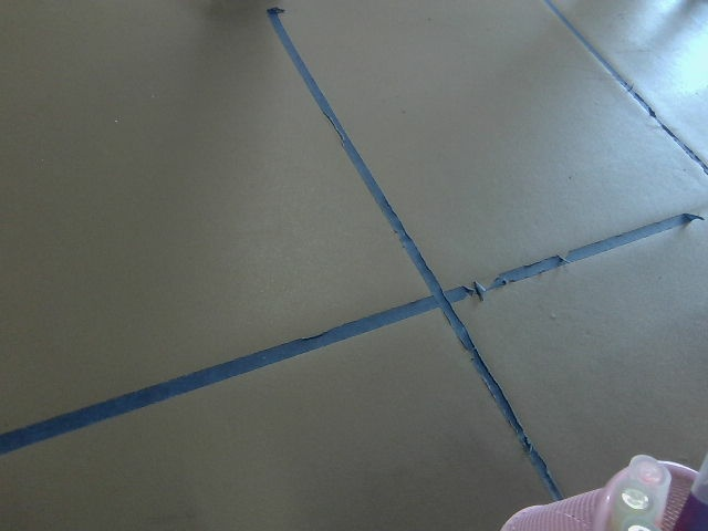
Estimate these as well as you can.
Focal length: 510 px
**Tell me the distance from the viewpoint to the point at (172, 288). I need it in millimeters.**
323 mm

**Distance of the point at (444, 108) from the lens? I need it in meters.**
0.500 m

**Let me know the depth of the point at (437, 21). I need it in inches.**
23.1 in

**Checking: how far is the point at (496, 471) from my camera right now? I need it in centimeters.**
31.2 cm

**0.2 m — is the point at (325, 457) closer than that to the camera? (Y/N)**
N

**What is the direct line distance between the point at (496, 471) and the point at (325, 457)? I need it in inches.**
4.2 in

